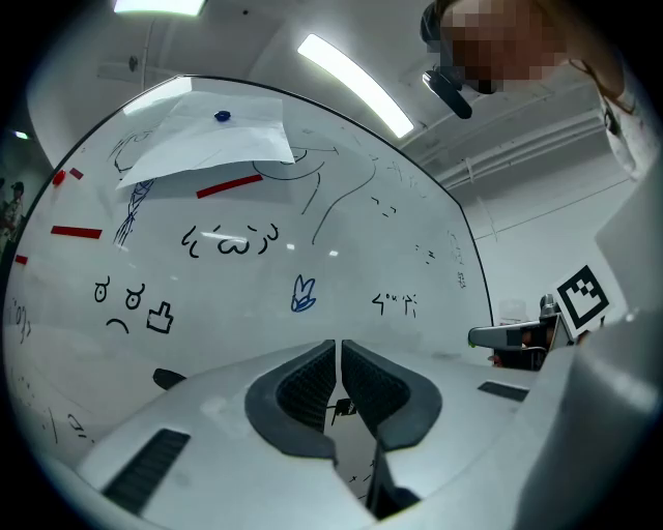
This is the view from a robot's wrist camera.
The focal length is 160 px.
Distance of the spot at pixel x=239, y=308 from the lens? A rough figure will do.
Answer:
12cm.
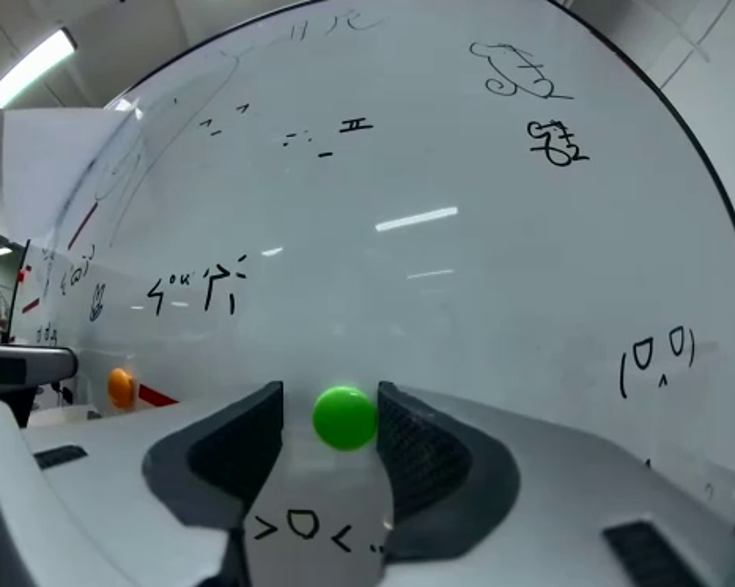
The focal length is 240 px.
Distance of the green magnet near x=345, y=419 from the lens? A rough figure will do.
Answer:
10cm.
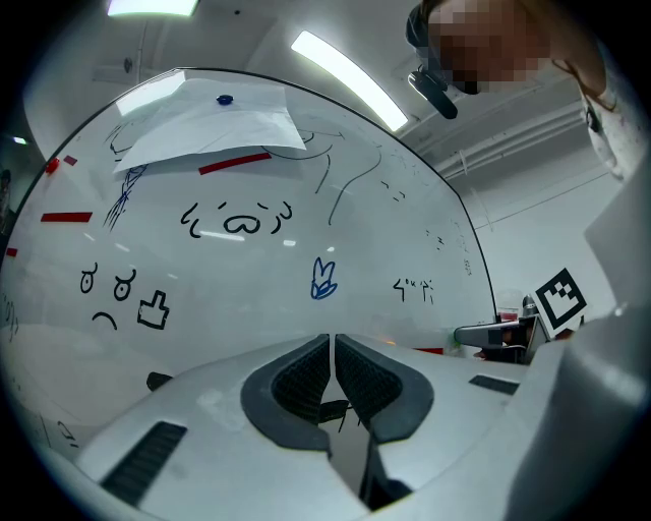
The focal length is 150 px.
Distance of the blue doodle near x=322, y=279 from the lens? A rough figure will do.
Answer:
13cm.
